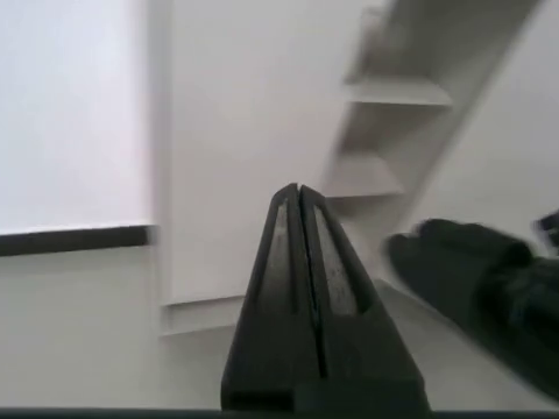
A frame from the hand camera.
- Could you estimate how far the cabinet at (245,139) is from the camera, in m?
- 0.550 metres
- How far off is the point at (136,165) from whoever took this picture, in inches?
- 32.7 inches
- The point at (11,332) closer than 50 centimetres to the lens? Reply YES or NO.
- NO
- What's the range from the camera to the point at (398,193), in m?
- 0.789 metres
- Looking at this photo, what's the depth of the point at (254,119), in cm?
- 53.7 centimetres
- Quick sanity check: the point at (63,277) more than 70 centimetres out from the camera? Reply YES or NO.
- YES
